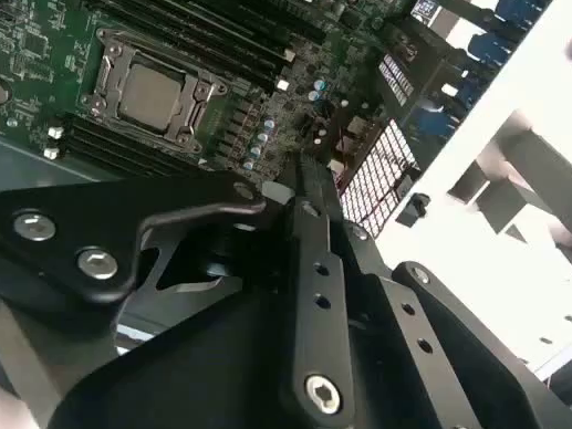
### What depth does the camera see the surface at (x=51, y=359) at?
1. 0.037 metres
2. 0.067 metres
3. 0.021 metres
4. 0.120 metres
2

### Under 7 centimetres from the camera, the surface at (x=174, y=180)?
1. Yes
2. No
2

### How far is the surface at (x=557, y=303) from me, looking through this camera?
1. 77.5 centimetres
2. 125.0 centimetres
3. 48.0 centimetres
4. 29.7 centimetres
3

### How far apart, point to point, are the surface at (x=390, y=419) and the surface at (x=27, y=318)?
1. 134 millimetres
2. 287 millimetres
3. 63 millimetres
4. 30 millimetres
3

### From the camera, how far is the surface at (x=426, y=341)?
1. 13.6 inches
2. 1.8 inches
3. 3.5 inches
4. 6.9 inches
3

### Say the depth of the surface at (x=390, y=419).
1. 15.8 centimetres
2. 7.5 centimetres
2

